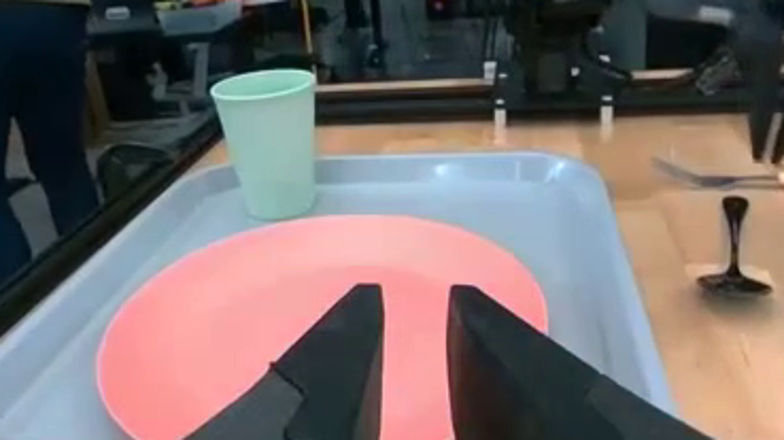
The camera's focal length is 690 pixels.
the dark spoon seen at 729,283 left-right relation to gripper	right
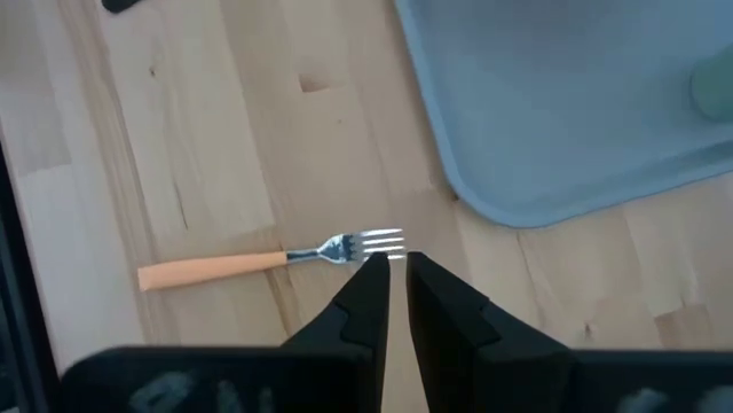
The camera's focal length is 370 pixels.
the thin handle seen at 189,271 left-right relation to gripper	left
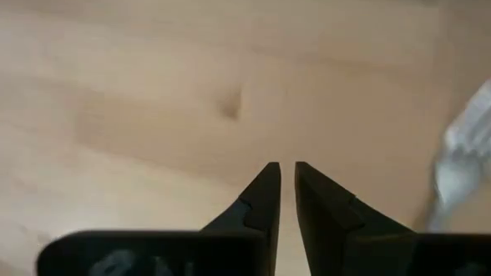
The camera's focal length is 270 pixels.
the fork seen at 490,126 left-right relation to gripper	right
